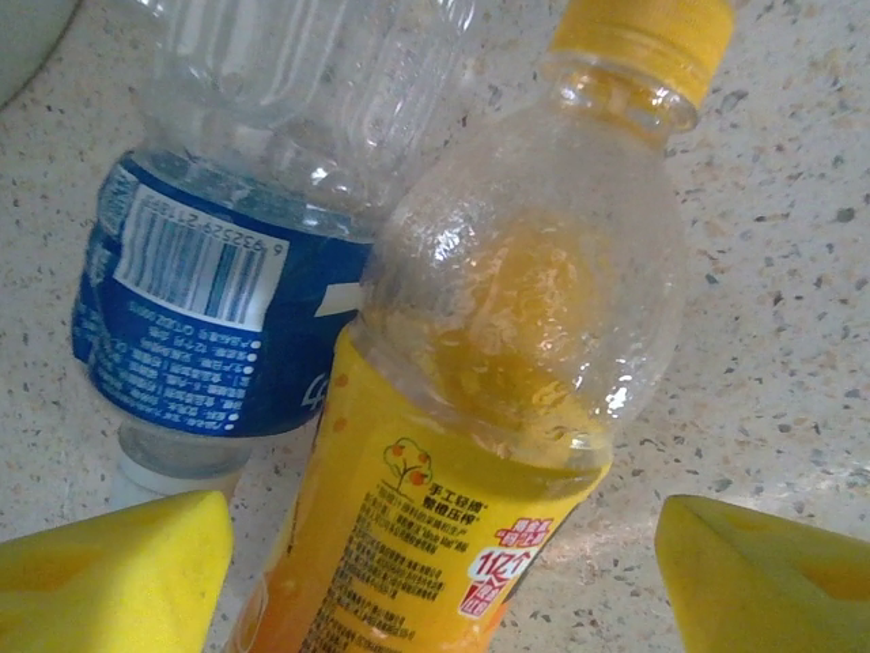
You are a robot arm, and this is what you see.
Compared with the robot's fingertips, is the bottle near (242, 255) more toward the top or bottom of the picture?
The bottle near (242, 255) is closer to the top edge than the robot's fingertips.
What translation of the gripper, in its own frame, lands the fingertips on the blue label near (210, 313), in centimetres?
In the tool frame, the offset from the fingertips to the blue label near (210, 313) is 4.3 centimetres to the left, 3.1 centimetres up and 2.0 centimetres forward.
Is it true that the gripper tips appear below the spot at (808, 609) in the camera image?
No.
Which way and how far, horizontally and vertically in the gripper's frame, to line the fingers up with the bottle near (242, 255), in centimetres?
The alignment correction needed for the bottle near (242, 255) in the tool frame is 3.6 centimetres to the left and 4.1 centimetres up.
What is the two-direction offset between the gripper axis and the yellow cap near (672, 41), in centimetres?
Move 3.7 centimetres to the right and 7.5 centimetres up.
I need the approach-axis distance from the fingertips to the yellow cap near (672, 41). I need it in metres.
0.031 metres more.
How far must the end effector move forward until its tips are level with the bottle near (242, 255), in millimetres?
That'd be 22 millimetres.
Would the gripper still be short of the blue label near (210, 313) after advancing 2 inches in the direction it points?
no
